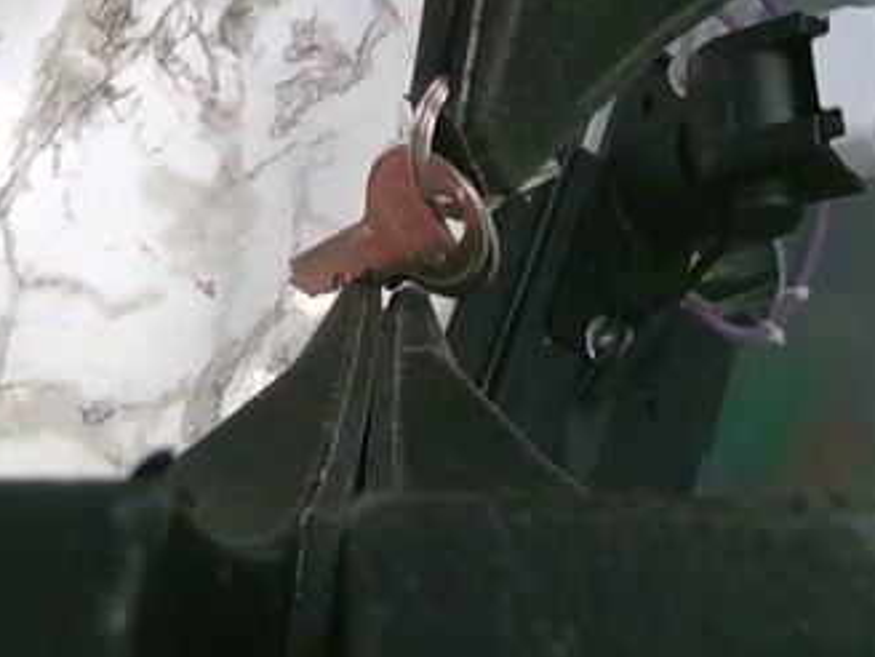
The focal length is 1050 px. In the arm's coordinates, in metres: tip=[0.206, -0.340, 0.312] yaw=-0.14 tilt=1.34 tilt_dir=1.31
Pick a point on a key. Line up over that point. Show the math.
Key: pixel (372, 247)
Going straight down, the gripper lands at: (386, 310)
Error right in the picture ≈ -0.008 m
Error up in the picture ≈ 0.003 m
Picture right, in the arm's axes = (cos(yaw), sin(yaw)) = (cos(-0.14), sin(-0.14)) = (0.990, -0.140)
Picture up, in the arm's axes = (-sin(yaw), cos(yaw)) = (0.140, 0.990)
Move = error right * picture right + error up * picture up = -0.008 * (0.990, -0.140) + 0.003 * (0.140, 0.990) = (-0.007, 0.004) m
New position = tip + move = (0.206, -0.340) + (-0.007, 0.004) = (0.199, -0.336) m
Length of the move = sqrt((-0.007)^2 + 0.004^2) = 0.008 m
Lined up already (within 0.02 m)? 0.008 < 0.02, so yes
